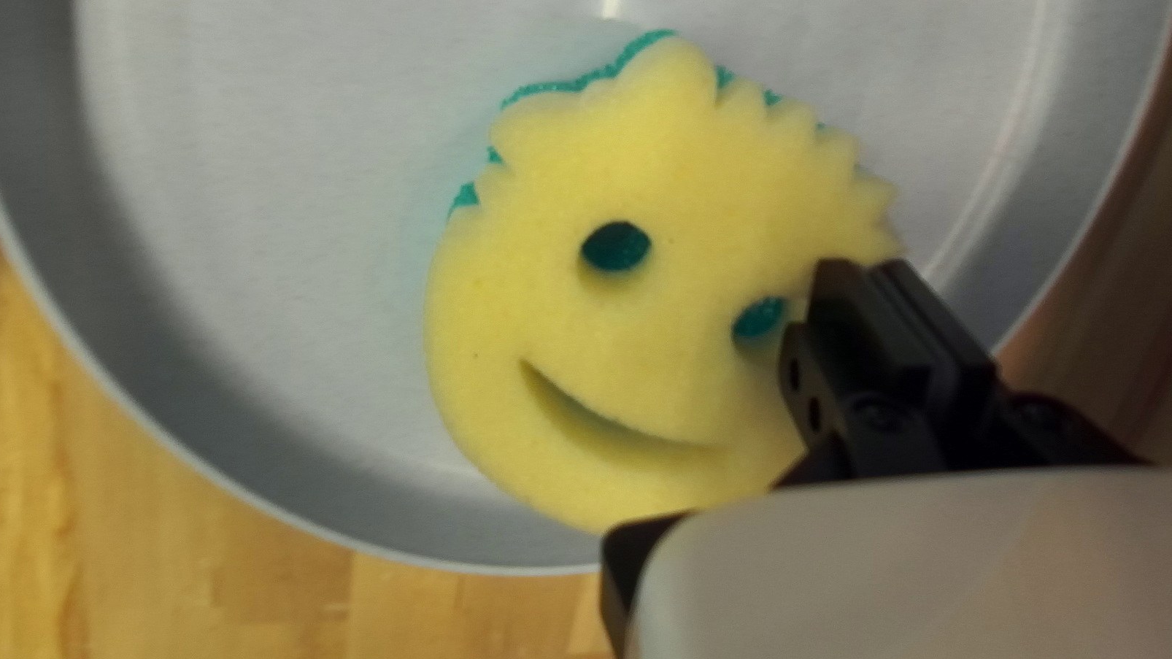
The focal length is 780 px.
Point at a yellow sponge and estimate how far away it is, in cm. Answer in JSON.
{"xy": [611, 322], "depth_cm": 15.6}
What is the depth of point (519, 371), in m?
0.159
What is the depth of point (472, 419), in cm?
16.2
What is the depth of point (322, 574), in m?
0.222
